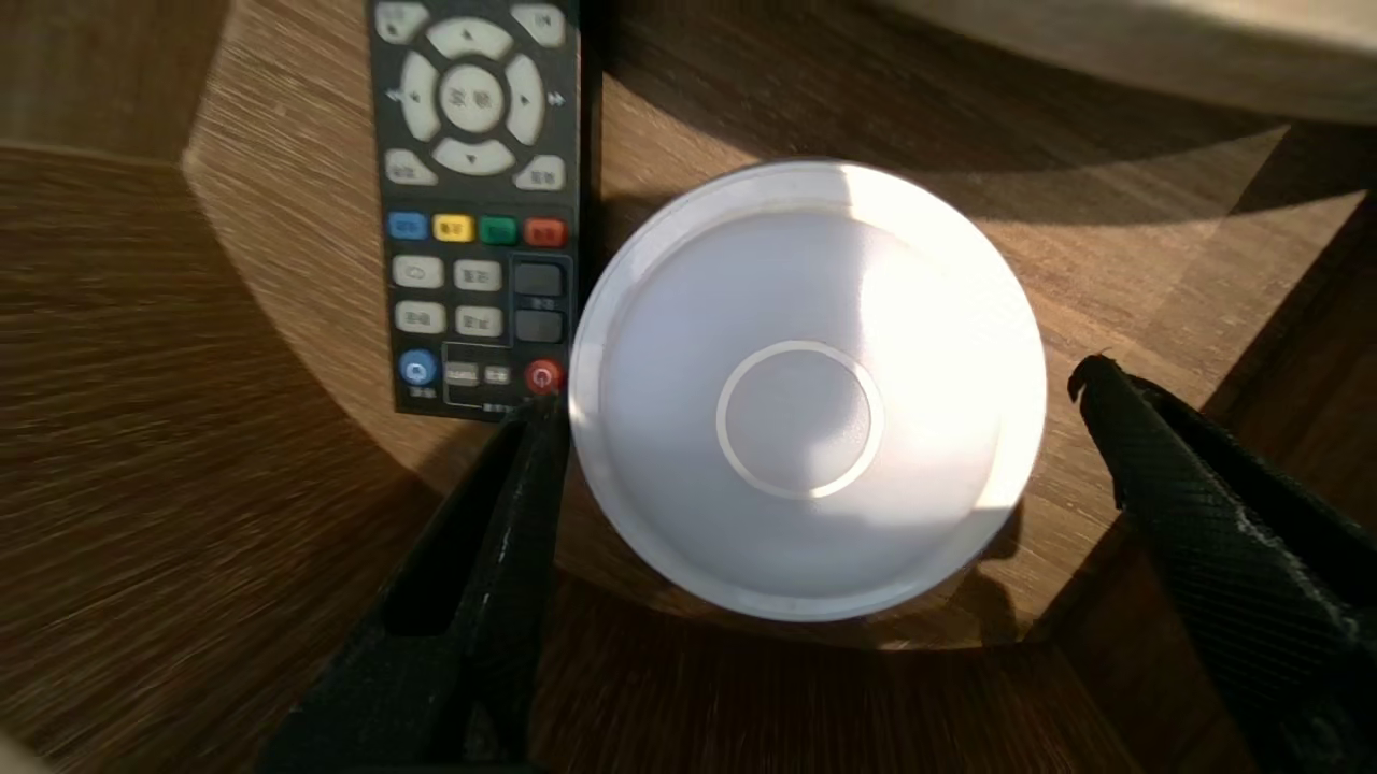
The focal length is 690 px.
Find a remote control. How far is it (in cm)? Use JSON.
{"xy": [476, 57], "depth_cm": 14.5}
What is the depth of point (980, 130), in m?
0.15
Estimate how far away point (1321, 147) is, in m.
0.14
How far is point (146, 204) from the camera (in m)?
0.17
